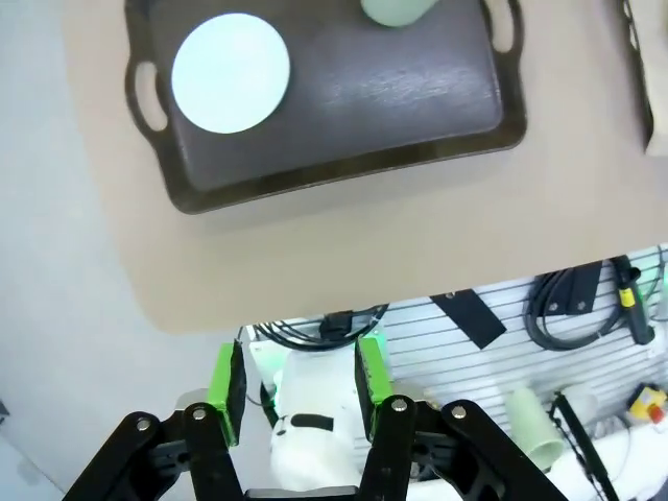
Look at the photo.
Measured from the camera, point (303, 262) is 441 millimeters away.
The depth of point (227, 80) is 319 millimeters.
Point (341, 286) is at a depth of 448 millimeters.
